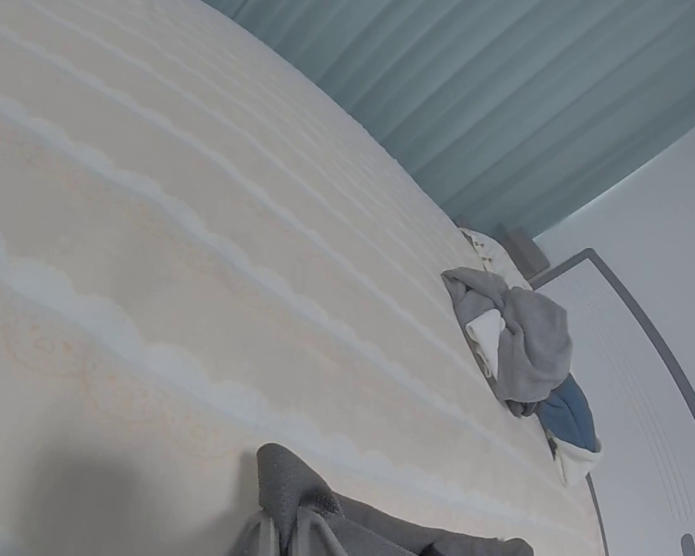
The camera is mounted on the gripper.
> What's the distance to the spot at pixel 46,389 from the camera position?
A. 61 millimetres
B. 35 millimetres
A
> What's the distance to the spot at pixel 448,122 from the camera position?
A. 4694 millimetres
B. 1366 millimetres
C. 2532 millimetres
B
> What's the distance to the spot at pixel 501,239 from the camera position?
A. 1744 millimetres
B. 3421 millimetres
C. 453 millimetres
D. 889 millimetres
A
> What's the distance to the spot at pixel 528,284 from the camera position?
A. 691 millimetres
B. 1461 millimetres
B
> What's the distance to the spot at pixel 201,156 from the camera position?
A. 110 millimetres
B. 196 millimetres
B
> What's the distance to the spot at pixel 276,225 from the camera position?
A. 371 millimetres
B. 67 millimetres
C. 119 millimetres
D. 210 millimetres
D
